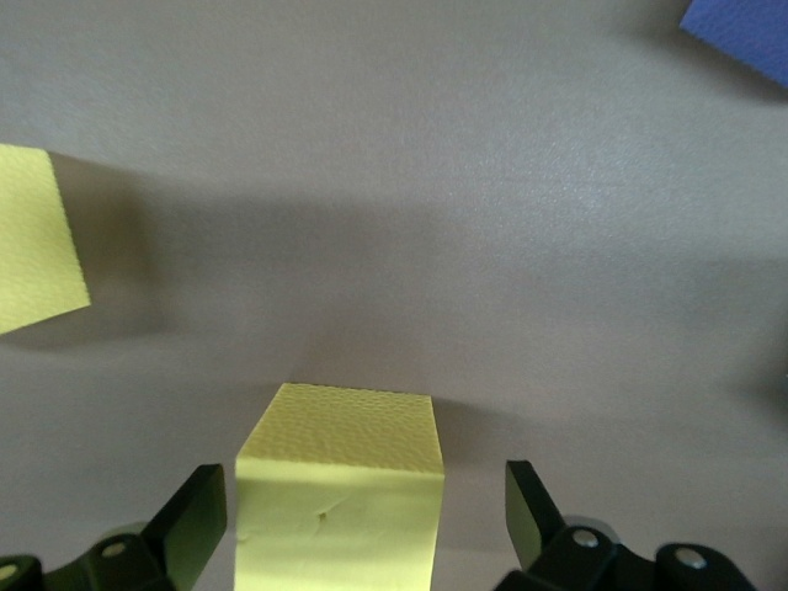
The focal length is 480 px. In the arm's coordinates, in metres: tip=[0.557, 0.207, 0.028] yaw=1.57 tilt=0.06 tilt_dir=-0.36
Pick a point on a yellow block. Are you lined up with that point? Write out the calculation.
Yellow block: pixel (341, 498)
Spot straight below the gripper: (365, 470)
Error right in the image ≈ -0.003 m
Error up in the image ≈ 0.013 m (as if seen from straight overhead; perspective puts the point's pixel below the landing spot)
Image right, in the arm's axes = (cos(yaw), sin(yaw)) = (cos(1.57), sin(1.57)) = (0.001, 1.000)
Image up, in the arm's axes = (-sin(yaw), cos(yaw)) = (-1.000, 0.001)
Move = error right × image right + error up × image up = -0.003 × (0.001, 1.000) + 0.013 × (-1.000, 0.001) = (-0.013, -0.003) m
New position = tip + move = (0.557, 0.207) + (-0.013, -0.003) = (0.544, 0.204) m
Length of the move = √((-0.013)² + (-0.003)²) = 0.013 m
Lined up (within 0.02 m)? 0.013 < 0.02, so yes
